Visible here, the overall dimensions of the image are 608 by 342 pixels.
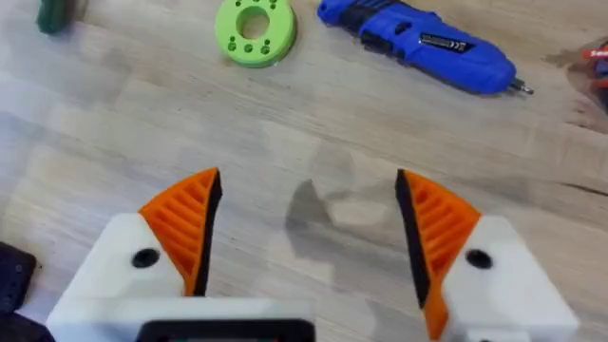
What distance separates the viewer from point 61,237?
1.378 feet

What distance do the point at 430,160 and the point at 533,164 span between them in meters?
0.100

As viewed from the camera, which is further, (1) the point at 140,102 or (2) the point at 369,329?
(1) the point at 140,102

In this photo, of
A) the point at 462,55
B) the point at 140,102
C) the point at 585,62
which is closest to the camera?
the point at 462,55

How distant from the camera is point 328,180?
37.9 cm

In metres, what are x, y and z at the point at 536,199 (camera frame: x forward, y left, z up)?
(0.350, -0.230, -0.035)

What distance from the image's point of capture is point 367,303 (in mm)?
367

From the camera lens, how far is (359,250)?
1.217 feet

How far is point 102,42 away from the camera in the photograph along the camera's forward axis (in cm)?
42.6

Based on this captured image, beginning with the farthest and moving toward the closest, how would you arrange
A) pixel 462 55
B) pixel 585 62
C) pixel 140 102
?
pixel 140 102
pixel 585 62
pixel 462 55

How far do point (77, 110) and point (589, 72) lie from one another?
57.2 cm

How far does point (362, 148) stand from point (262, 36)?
162 mm

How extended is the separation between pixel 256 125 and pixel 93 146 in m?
0.205

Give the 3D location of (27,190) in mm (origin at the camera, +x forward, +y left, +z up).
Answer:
(430, 348, -31)

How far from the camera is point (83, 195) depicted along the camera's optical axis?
0.419m

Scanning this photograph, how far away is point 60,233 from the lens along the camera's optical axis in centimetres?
42.1

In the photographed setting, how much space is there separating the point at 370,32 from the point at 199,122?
0.699 feet

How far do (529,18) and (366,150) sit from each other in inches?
8.51

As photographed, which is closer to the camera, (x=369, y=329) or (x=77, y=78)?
(x=369, y=329)

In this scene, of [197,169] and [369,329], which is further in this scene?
[197,169]

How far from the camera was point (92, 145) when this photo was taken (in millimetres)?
421

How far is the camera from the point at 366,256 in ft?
1.213

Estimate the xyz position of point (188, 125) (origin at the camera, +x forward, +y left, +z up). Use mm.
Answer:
(405, 139, 46)
